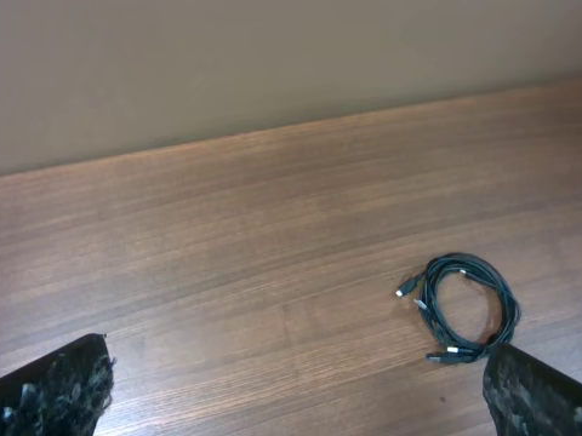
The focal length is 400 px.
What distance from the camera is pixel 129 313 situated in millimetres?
471

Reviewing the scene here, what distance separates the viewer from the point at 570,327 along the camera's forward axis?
463 mm

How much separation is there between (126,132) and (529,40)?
64.0 cm

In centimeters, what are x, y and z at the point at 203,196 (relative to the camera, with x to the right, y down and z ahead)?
(-12.3, -3.0, 55.5)

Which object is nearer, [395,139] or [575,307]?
[575,307]

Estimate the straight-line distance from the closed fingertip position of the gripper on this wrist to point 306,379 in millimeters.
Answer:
369

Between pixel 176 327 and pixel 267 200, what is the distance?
0.671ft

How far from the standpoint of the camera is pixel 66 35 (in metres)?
0.44

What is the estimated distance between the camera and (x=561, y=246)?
520mm

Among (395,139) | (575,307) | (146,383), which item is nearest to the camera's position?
(146,383)

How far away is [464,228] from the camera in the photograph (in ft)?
1.75

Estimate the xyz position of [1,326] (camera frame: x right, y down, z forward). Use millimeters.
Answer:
(-337, 127, 463)

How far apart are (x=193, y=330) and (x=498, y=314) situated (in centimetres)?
36.9

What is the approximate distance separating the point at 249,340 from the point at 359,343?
0.13m

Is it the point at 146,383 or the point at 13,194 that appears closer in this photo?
the point at 146,383

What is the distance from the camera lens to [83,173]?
1.884 ft

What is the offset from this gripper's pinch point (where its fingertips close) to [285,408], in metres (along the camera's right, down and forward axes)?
(-0.008, 0.171, 0.324)

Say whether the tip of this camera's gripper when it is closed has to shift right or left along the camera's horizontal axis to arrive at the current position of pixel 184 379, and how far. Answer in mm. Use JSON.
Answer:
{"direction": "left", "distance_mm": 118}

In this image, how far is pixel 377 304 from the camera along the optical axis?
1.569ft

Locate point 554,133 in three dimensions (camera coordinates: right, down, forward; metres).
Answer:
(0.430, -0.138, 0.623)

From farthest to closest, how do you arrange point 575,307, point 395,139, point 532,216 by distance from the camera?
point 395,139
point 532,216
point 575,307

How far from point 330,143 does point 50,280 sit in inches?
16.64

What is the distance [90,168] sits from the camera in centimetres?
57.8

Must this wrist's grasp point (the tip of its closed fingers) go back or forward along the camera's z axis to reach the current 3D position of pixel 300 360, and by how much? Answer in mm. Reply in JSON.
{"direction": "forward", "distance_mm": 350}

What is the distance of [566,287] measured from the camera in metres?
0.49

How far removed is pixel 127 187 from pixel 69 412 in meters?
0.52
